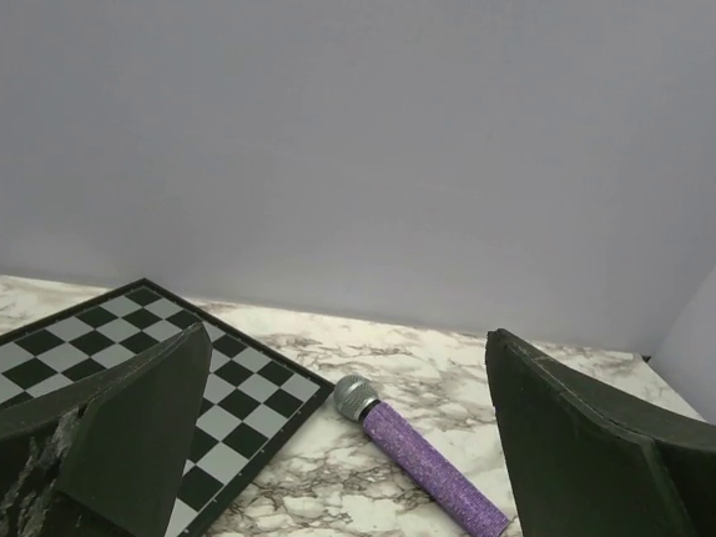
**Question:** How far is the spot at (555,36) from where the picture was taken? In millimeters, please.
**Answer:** 634 mm

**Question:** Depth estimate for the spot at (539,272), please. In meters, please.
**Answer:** 0.828 m

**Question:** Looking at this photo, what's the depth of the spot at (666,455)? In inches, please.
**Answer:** 2.4 in

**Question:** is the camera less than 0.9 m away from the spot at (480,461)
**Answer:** Yes

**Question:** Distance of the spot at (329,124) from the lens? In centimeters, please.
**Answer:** 63.8 cm

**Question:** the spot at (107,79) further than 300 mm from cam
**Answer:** Yes

